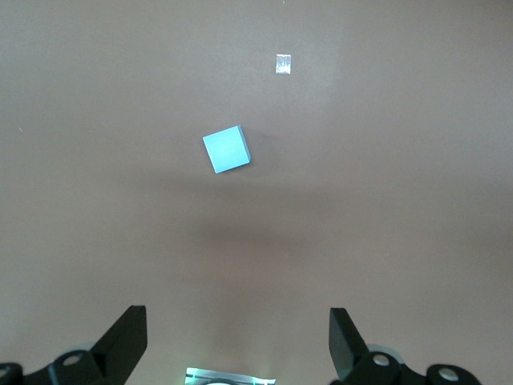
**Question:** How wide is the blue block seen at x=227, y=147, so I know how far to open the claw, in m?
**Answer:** 0.062 m.

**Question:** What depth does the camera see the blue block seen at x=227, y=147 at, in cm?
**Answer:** 50.0 cm.

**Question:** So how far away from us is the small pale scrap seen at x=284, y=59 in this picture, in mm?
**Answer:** 510 mm.

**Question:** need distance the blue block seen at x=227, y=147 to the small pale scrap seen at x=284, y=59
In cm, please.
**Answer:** 17.4 cm.

